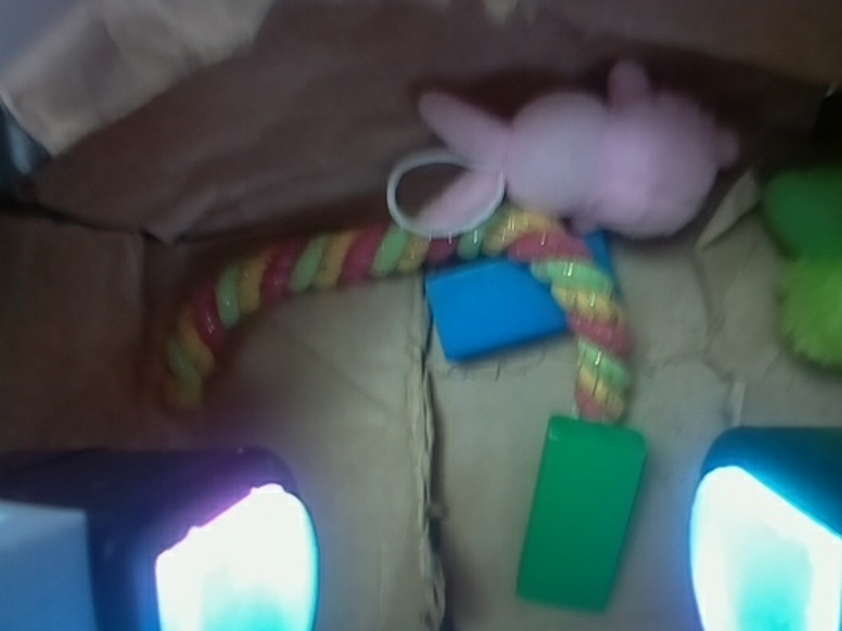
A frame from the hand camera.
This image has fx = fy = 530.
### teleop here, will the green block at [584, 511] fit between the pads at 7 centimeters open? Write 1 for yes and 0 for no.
1

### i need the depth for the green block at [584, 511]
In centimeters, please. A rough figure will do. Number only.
16

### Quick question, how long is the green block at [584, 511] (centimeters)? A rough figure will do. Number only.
6

